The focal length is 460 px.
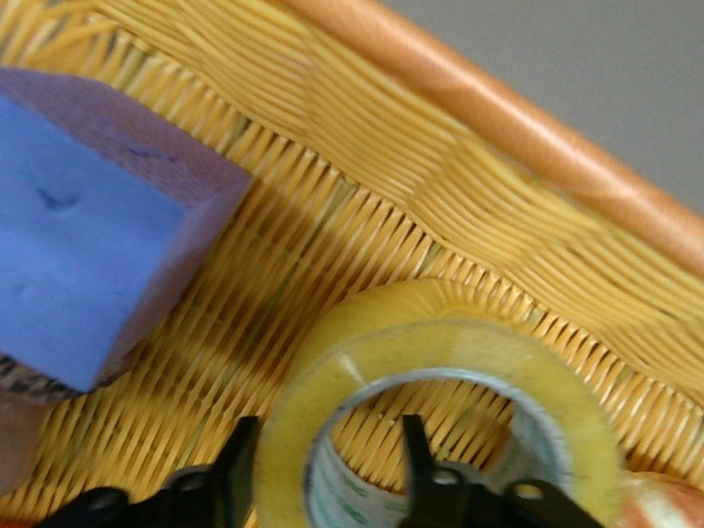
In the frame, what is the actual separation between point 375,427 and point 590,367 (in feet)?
0.281

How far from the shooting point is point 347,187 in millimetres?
163

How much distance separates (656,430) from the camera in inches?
6.90

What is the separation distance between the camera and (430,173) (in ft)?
0.418

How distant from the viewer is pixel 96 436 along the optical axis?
18.6 cm

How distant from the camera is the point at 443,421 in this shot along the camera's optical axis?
182 millimetres

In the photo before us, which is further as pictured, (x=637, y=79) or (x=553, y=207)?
(x=637, y=79)

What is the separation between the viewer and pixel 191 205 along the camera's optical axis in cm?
11.5

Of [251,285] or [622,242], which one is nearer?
[622,242]

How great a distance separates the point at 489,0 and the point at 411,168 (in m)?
0.073

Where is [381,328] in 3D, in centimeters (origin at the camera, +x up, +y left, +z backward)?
(-1.8, -0.8, -12.5)

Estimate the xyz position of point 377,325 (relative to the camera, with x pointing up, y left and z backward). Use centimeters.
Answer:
(-1.7, -0.7, -12.6)

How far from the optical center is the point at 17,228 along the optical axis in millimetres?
110

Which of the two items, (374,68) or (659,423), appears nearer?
(374,68)

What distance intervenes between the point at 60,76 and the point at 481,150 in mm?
121

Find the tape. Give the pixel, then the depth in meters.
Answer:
(438, 352), 0.124 meters

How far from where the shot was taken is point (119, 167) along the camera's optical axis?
10.8 cm

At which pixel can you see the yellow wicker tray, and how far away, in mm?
(372, 160), 138 mm

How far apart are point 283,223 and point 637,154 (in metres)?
0.129
